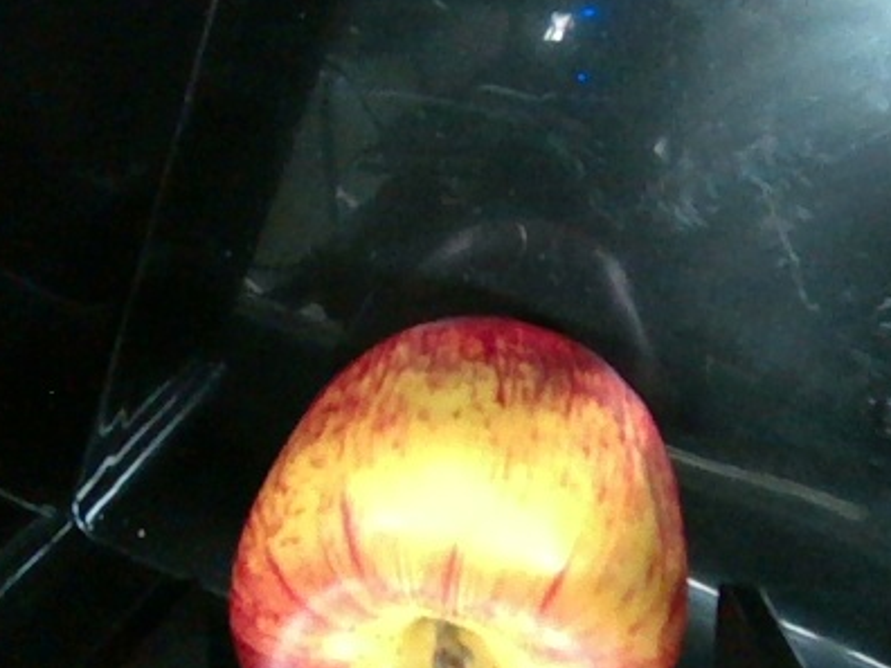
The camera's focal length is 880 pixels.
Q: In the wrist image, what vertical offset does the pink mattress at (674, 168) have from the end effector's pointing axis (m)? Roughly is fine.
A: Pink mattress not found
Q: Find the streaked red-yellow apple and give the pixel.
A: (460, 565)
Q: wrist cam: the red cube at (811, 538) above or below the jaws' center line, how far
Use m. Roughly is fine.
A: No red cube in this image
